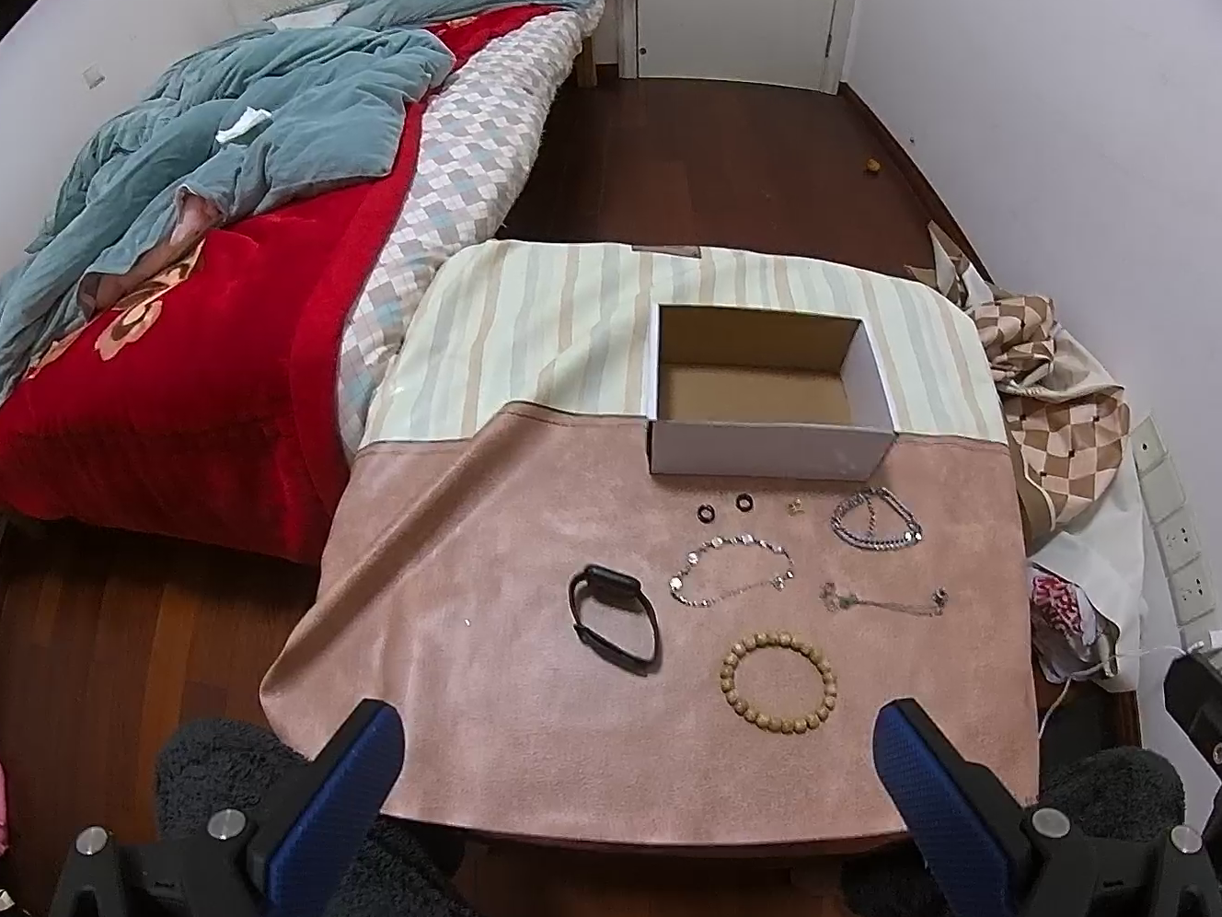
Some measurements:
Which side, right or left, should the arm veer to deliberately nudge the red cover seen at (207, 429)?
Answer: left
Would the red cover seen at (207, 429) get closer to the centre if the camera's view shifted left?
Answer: yes
